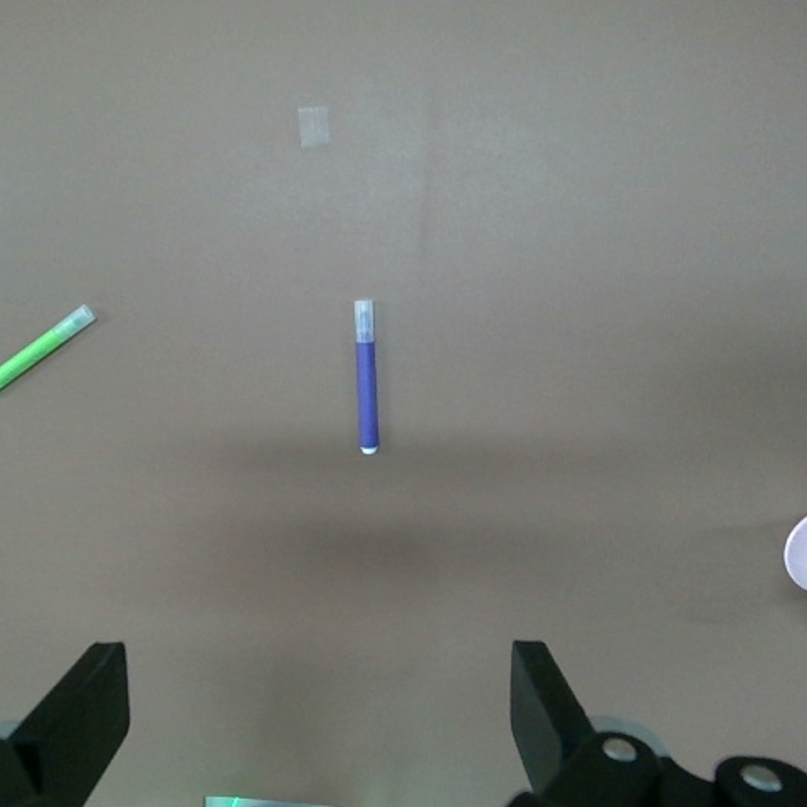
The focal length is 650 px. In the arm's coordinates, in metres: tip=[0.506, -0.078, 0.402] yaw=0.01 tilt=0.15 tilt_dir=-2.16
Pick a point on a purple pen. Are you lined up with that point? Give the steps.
Purple pen: at (365, 375)
Where the gripper would land: (389, 383)
Gap right in the image ≈ -0.020 m
Gap up in the image ≈ 0.008 m
Image right, in the arm's axes = (cos(yaw), sin(yaw)) = (cos(0.01), sin(0.01)) = (1.000, 0.010)
Image up, in the arm's axes = (-sin(yaw), cos(yaw)) = (-0.010, 1.000)
Move = gap right · image right + gap up · image up = -0.020 · (1.000, 0.010) + 0.008 · (-0.010, 1.000) = (-0.020, 0.008) m
New position = tip + move = (0.506, -0.078) + (-0.020, 0.008) = (0.486, -0.070) m
Length of the move = √((-0.020)² + 0.008²) = 0.022 m
Lined up (within 0.02 m)? 0.022 ≥ 0.02, so no
